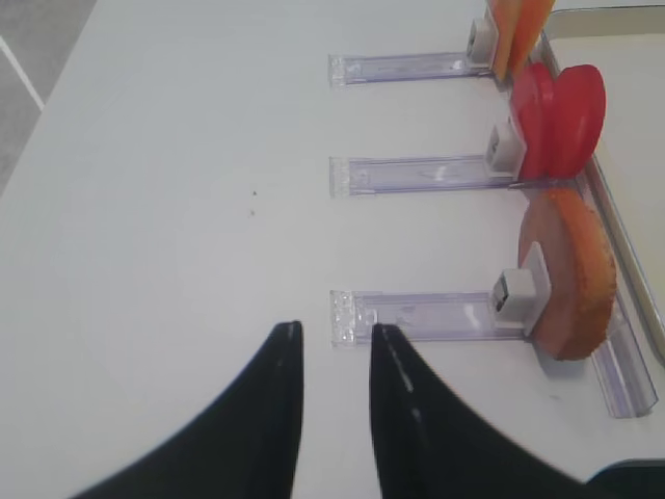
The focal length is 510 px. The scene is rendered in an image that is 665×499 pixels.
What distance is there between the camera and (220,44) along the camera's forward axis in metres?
0.539

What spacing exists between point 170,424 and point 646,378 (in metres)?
0.290

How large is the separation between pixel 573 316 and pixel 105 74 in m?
0.481

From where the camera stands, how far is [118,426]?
31.4cm

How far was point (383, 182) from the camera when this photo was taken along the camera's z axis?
1.359ft

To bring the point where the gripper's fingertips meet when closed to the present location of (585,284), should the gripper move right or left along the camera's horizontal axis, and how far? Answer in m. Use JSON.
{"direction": "right", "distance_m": 0.122}

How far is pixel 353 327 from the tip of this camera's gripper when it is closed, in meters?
0.225

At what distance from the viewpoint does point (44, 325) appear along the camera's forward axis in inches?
14.09

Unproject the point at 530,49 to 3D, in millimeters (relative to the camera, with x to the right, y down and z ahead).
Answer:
(168, -152, 439)

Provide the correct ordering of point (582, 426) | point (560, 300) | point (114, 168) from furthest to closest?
point (114, 168) → point (582, 426) → point (560, 300)

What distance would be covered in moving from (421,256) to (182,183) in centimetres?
20.7

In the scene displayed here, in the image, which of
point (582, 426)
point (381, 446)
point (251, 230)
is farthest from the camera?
point (251, 230)

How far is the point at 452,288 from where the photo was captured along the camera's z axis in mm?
355

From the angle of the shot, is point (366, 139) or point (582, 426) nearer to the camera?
point (582, 426)

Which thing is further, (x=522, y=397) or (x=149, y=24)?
(x=149, y=24)

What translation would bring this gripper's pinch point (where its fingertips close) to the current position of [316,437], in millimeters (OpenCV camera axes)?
(-11, 96, 182)

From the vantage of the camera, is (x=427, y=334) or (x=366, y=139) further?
(x=366, y=139)

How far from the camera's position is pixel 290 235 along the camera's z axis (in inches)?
15.33

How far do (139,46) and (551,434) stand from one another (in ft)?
1.696

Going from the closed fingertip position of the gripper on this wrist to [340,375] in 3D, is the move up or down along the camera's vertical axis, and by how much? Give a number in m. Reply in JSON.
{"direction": "down", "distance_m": 0.066}

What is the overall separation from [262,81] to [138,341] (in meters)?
0.274

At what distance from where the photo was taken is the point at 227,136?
0.457 metres

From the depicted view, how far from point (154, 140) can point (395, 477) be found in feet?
1.397

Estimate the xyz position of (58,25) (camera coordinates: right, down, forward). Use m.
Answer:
(-0.294, -0.215, 0.549)

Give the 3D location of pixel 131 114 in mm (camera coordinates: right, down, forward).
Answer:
(-190, -105, 481)

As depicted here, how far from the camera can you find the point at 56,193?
428 mm

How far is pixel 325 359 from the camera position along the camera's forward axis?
13.02 inches
